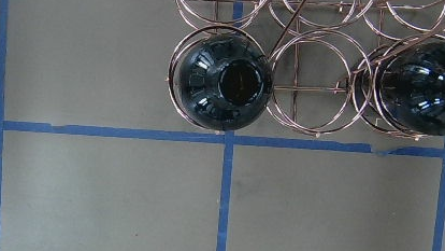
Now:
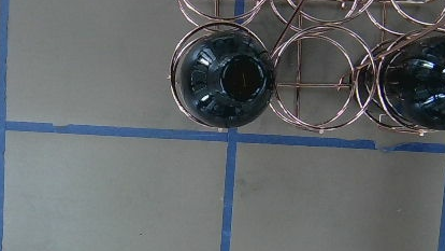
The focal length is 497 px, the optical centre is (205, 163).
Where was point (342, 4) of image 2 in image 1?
[340, 9]
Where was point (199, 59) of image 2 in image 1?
[197, 62]
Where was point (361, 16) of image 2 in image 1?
[358, 21]
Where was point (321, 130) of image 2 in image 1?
[318, 134]
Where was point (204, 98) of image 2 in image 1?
[202, 101]
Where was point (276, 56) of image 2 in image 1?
[274, 60]
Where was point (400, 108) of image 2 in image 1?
[396, 113]
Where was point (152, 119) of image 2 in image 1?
[149, 120]
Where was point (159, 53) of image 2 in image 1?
[157, 54]
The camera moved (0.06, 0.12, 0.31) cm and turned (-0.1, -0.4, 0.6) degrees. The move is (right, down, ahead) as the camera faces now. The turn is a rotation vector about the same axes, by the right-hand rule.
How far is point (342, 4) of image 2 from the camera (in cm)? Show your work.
Same point in image 1: (340, 9)
Lens distortion: small
Without the rotation = (340, 9) rotated by (0.1, 0.4, -0.6) degrees = (342, 6)
Disparity in y = 6 - 4 = 2 px, too small to triangulate
Depth ≈ 51.2 cm
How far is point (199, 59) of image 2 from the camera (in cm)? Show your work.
Same point in image 1: (197, 62)
Lens distortion: small
Without the rotation = (197, 62) rotated by (0.1, 0.4, -0.6) degrees = (199, 61)
Disparity in y = 61 - 59 = 2 px, too small to triangulate
Depth ≈ 35.8 cm
